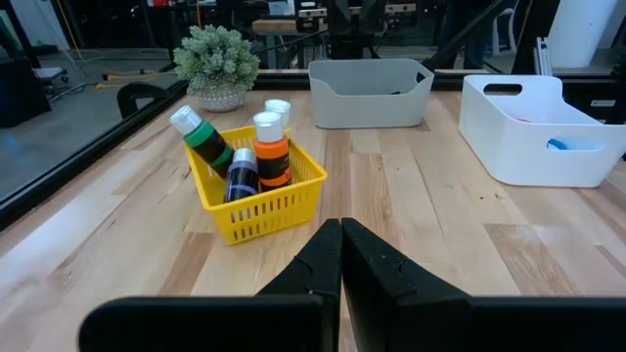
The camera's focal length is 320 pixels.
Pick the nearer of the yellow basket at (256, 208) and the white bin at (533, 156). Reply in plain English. Looking at the yellow basket at (256, 208) and the white bin at (533, 156), the camera sits closer to the yellow basket.
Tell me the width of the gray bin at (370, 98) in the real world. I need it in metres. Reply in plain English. The width of the gray bin at (370, 98) is 0.184 metres.
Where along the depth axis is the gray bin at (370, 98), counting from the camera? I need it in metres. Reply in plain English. The z-distance from the camera to the gray bin at (370, 98) is 0.489 metres.
